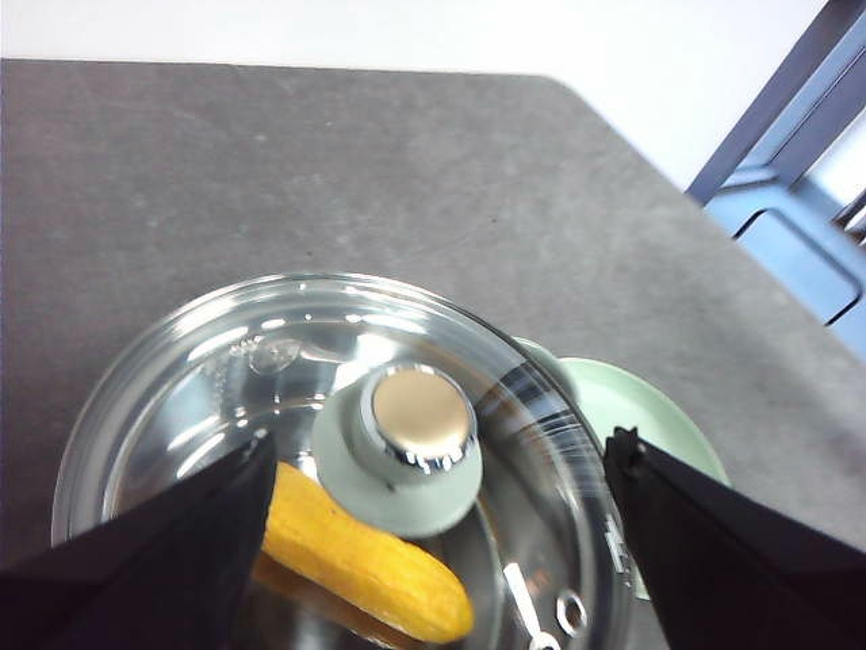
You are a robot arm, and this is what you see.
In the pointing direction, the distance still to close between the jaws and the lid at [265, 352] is 18 centimetres.
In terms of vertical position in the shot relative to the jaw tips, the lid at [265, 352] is further up.
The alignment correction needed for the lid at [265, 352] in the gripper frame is 9 centimetres left and 5 centimetres down.
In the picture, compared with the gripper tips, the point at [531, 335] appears higher.
